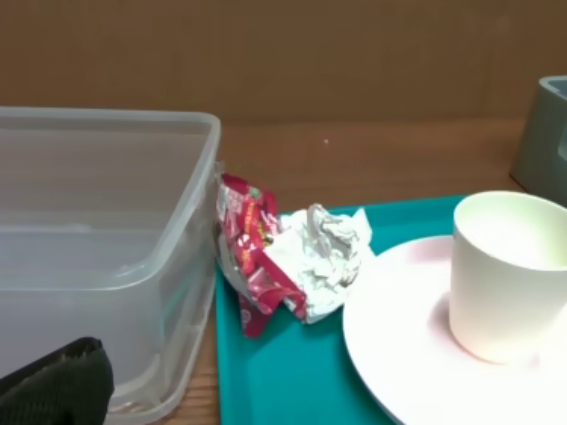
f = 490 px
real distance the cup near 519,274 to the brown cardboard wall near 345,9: 41.7 centimetres
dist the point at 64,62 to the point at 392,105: 38.6 centimetres
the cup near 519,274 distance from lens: 23.4 centimetres
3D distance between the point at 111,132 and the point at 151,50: 23.9 centimetres
